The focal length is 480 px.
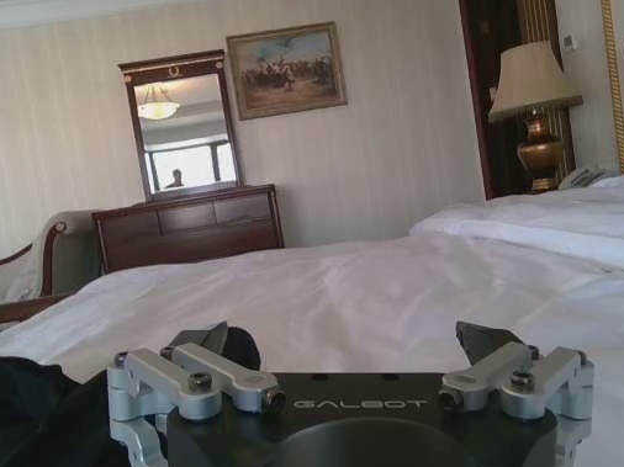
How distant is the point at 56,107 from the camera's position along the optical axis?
11.163 ft

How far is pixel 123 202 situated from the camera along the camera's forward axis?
348.0 centimetres

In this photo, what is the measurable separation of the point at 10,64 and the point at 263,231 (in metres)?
2.163

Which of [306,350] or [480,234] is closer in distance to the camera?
[306,350]

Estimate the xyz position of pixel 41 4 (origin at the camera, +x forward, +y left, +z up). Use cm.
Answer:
(334.0, 188.7, 160.3)

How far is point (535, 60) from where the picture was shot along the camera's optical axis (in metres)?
2.186

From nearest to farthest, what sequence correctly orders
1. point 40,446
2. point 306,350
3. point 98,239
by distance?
point 40,446 → point 306,350 → point 98,239

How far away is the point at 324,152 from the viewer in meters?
3.530

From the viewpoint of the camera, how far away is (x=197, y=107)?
3426 millimetres

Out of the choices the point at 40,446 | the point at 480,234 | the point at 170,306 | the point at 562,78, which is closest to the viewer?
the point at 40,446

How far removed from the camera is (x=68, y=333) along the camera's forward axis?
80.5cm

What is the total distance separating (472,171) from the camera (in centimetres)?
358.9

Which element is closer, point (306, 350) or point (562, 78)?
point (306, 350)

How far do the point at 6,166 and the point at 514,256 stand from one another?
3.626m

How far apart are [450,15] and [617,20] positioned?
67.43 inches

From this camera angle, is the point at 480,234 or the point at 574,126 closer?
the point at 480,234

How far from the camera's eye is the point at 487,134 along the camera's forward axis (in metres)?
3.428

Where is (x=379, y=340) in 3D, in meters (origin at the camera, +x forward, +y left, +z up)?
(0.560, -0.078, -0.123)

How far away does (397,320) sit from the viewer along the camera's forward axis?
2.006ft

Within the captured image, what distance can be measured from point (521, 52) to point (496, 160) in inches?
51.22

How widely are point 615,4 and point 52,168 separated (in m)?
3.476

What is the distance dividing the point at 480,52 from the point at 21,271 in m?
3.417

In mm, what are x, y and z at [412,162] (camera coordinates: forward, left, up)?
(3565, -748, 532)
